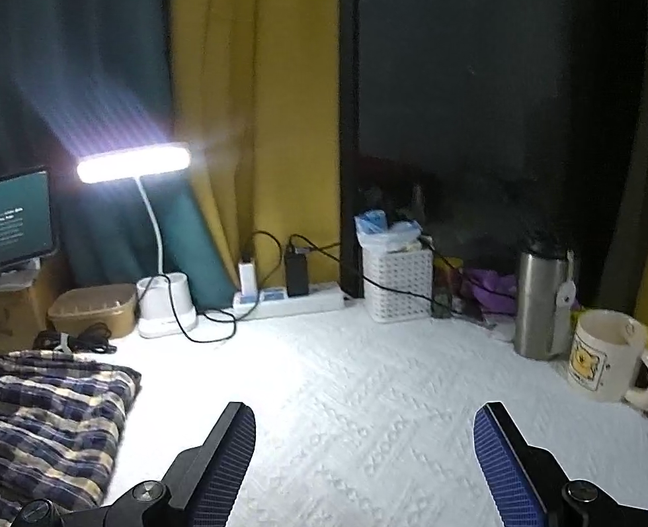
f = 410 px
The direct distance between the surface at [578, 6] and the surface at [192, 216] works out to 76.2 cm.
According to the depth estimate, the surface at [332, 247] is 68.8 cm from the camera.
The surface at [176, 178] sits 55.3 cm from the camera.
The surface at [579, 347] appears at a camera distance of 41.9 cm.
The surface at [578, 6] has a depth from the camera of 52.3 cm.
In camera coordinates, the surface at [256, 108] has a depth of 57.7 cm.
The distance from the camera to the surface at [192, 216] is 59.8 cm.
